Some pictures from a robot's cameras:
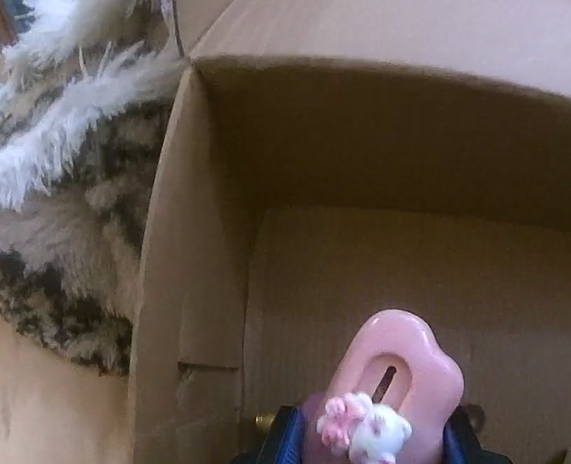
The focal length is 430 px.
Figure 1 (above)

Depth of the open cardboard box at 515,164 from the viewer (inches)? ~5.5 in
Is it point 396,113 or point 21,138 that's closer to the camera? point 396,113
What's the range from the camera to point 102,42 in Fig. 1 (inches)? ~7.7 in
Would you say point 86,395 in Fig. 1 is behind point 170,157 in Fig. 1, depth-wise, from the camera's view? yes
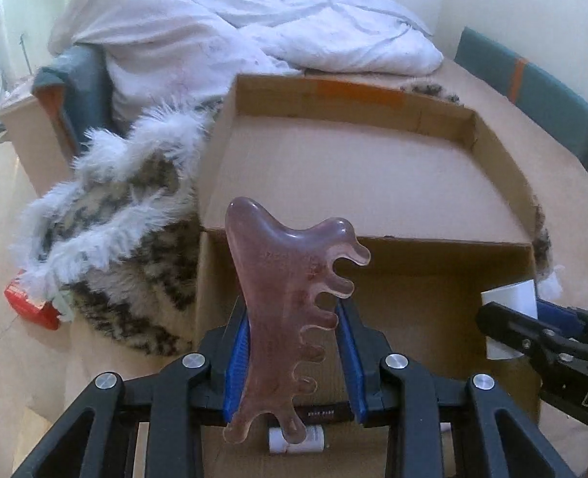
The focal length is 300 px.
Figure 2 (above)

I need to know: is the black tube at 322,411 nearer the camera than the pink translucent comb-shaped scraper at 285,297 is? no
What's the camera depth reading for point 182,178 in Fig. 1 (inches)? ~4.5 in
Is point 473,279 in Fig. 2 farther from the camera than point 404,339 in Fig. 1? yes
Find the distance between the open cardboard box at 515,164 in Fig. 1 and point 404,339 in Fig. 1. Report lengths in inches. ~3.5 in
